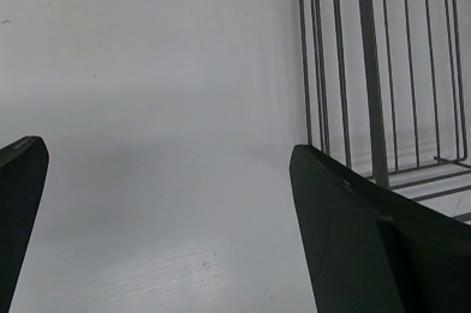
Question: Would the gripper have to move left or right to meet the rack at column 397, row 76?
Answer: right

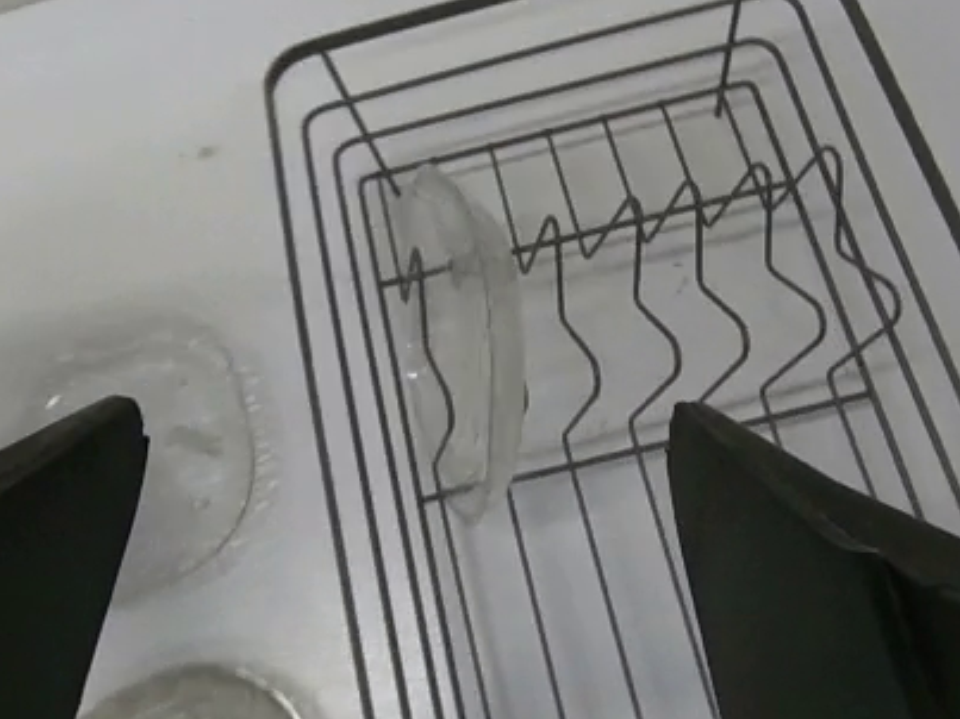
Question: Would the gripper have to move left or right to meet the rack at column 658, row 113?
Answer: right

